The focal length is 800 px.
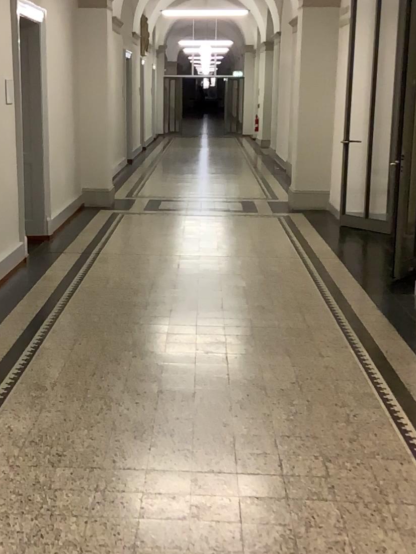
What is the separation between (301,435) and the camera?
4055 millimetres

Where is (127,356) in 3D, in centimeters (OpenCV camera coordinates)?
(-50, 49, 499)

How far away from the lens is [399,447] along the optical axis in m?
3.99

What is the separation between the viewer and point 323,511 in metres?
3.34

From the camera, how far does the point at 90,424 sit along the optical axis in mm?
4080

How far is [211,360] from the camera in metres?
5.00

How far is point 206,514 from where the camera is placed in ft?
10.7

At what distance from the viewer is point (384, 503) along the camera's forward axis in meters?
3.42

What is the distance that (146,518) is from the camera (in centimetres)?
323

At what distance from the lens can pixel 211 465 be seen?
371 cm
